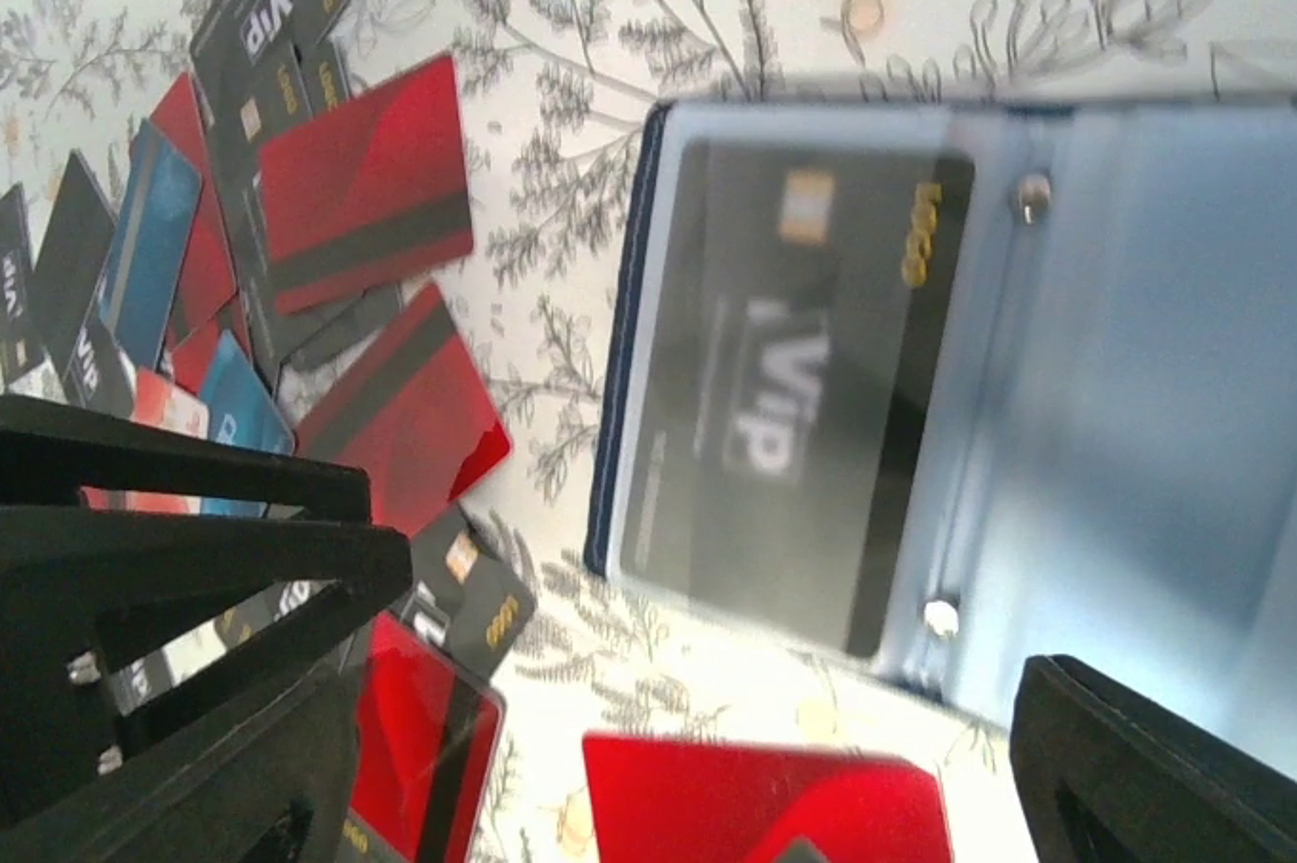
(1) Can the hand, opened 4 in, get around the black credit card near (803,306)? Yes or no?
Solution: yes
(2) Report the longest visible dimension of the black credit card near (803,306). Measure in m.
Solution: about 0.084 m
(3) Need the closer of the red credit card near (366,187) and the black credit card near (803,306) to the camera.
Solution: the black credit card
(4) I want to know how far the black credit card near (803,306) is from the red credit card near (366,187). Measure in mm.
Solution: about 146 mm
